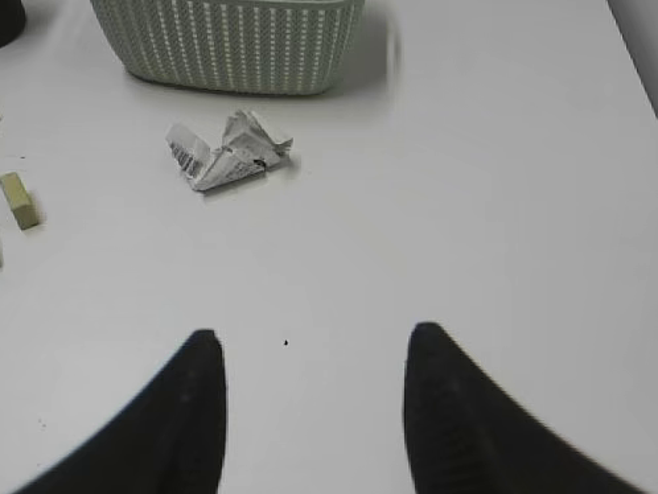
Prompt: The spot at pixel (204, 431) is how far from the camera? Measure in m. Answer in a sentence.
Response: The z-distance from the camera to the spot at pixel (204, 431) is 0.098m.

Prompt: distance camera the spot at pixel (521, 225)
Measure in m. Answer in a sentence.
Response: In camera coordinates, the spot at pixel (521, 225) has a depth of 0.439m.

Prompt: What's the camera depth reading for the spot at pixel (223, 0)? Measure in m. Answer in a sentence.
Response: Measured from the camera, the spot at pixel (223, 0) is 0.424m away.

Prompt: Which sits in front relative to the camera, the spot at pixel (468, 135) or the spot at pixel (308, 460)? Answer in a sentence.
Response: Between the spot at pixel (468, 135) and the spot at pixel (308, 460), the one closer to the camera is the spot at pixel (308, 460).

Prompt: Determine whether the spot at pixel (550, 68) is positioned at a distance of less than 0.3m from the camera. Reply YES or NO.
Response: NO.

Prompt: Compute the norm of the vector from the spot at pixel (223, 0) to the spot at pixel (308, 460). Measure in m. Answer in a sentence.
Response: From the spot at pixel (223, 0) to the spot at pixel (308, 460) it is 0.291m.

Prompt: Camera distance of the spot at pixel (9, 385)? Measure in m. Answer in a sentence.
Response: The camera is separated from the spot at pixel (9, 385) by 0.351m.

